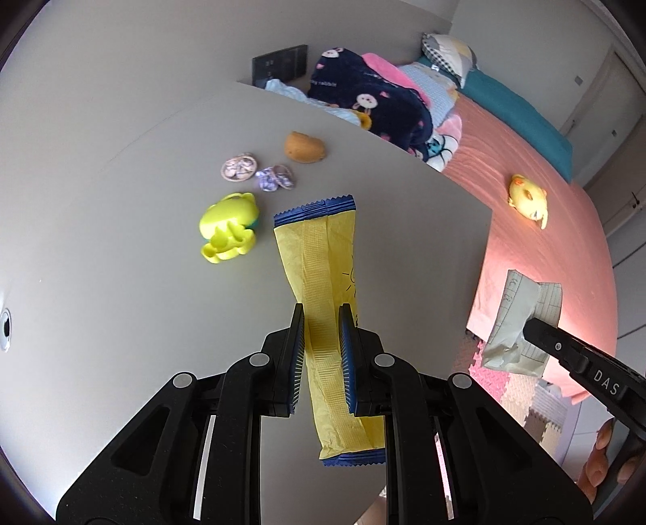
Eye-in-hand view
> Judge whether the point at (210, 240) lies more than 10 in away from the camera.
no
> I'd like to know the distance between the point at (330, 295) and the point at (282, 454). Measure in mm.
137 mm
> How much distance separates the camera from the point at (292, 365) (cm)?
7.7 cm
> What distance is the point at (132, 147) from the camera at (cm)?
25.7 cm
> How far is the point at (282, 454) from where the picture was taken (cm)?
14.3 cm
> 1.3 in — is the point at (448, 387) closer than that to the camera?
no
